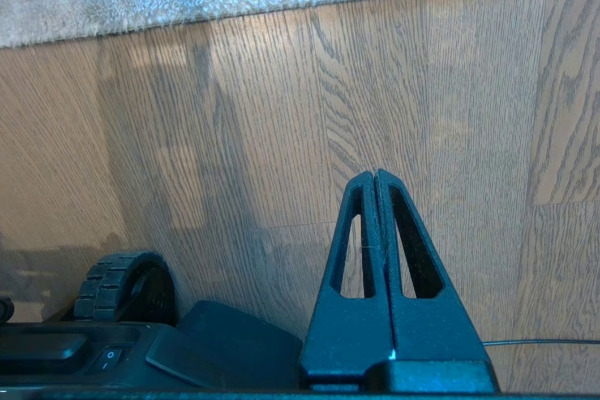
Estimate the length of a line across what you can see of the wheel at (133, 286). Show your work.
Real size ≈ 12.6 cm
Edges: (81, 284), (173, 288)
Size in the image = √((173 - 81)² + (288 - 284)²) = 92 px
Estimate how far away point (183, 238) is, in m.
0.533
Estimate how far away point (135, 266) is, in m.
0.476
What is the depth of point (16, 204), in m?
0.521
